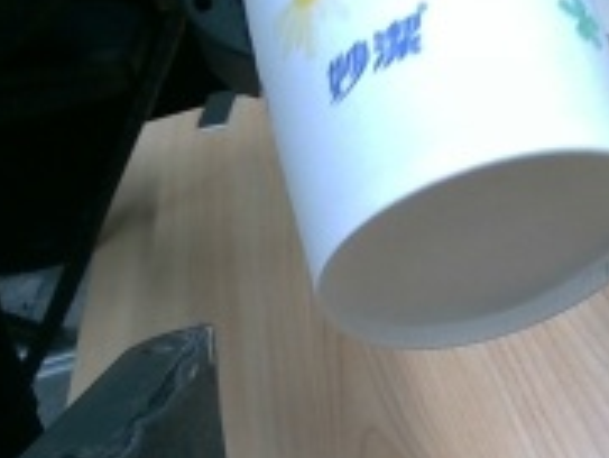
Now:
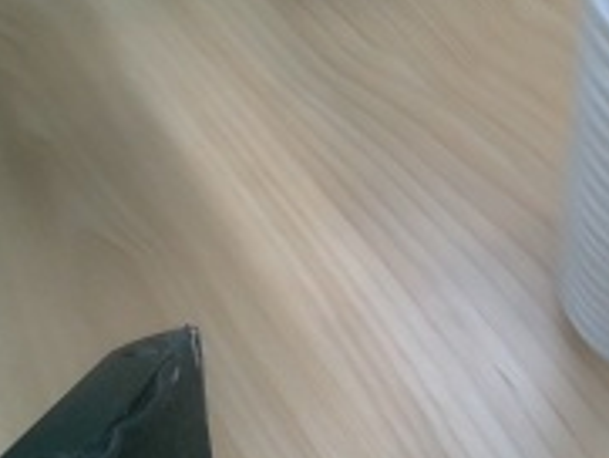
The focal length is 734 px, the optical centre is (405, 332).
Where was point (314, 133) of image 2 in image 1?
[595, 383]
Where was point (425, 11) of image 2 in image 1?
out of view
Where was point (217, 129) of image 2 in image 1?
[504, 357]
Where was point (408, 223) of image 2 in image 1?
out of view
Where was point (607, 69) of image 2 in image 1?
out of view
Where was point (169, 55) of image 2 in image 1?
hidden
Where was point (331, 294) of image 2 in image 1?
out of view
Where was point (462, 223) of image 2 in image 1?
out of view
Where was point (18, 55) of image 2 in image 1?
hidden
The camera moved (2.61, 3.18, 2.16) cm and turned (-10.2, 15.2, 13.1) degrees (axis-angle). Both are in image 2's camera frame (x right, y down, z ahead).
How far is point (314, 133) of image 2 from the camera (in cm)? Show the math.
Same point in image 1: (595, 383)
Lens distortion: small
Without the rotation = (595, 383) rotated by (10.2, -15.2, -13.1) degrees = (390, 231)
Parallax in y = 231 - 133 = 98 px
Pixels from centre = 231 - 332 = -101 px
Depth = (focal length * move down - pixels from centre * move ahead) / parallax = (734 * 3.18 - (-101) * 2.16) / 98 = (2334.12 - (-218.16)) / 98 = 2552.28 / 98 = 26.0 cm
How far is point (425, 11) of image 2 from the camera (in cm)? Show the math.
Same point in image 1: out of view, so can't triangulate
Depth: about 28.9 cm
